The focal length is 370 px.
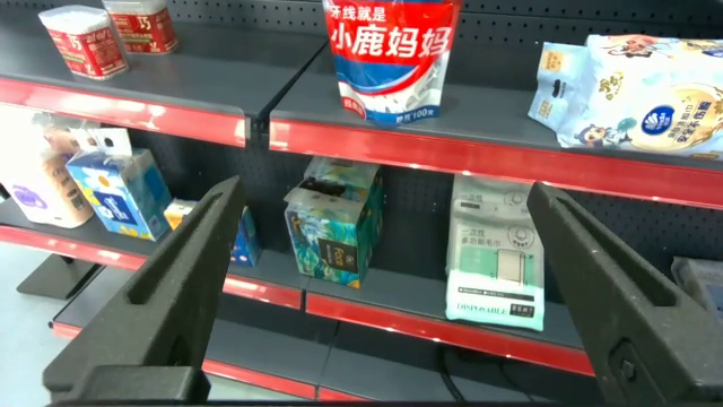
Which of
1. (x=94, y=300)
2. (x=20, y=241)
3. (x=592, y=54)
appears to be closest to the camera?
(x=592, y=54)

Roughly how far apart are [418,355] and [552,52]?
789 mm

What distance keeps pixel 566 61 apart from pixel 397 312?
18.67 inches

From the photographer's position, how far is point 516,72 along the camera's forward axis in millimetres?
551

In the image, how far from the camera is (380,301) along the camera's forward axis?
27.24 inches

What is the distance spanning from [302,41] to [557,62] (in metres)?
0.420

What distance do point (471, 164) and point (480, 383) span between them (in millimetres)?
706

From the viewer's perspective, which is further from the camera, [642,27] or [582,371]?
[582,371]

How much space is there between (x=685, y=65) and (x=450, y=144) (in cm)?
22.0

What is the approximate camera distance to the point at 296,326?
1.000 meters

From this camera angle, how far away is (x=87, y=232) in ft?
2.607

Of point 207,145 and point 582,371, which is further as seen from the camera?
point 207,145

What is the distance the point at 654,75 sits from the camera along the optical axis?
0.341m

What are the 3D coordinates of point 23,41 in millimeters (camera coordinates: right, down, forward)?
(-570, -289, 628)

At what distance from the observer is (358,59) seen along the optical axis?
16.13 inches

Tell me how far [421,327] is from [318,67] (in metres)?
0.478

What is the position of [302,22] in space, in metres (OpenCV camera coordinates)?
(-0.103, -0.333, 0.649)

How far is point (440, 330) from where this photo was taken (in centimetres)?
67.0

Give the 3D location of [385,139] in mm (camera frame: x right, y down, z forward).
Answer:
(30, -85, 442)

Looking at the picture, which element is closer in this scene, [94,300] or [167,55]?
[167,55]

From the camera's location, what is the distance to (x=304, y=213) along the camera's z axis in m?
0.613

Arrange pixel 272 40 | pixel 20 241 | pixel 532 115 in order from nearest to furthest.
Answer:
pixel 532 115 → pixel 272 40 → pixel 20 241

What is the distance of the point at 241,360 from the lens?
93.4cm
